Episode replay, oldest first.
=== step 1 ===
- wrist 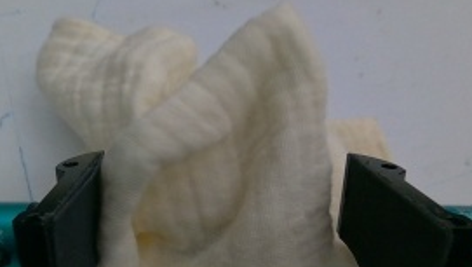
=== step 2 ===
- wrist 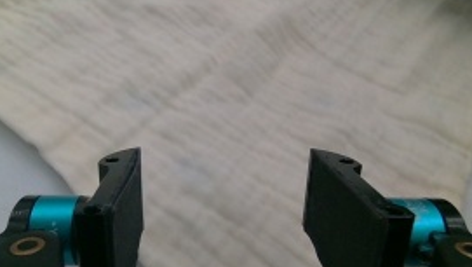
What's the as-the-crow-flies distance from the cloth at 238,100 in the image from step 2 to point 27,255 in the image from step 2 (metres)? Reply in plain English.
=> The distance separating the cloth at 238,100 in the image from step 2 and point 27,255 in the image from step 2 is roughly 0.150 m.
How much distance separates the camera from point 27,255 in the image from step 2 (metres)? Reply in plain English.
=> Looking through the camera, point 27,255 in the image from step 2 is about 0.059 m away.
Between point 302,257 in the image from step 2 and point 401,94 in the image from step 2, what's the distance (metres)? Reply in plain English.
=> In the real scene, point 302,257 in the image from step 2 and point 401,94 in the image from step 2 are separated by 0.124 m, point to point.
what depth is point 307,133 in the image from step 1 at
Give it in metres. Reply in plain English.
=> Relative to the camera, point 307,133 in the image from step 1 sits at a depth of 0.082 m.
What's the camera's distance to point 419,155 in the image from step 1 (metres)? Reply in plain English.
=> Point 419,155 in the image from step 1 has a depth from the camera of 0.212 m.
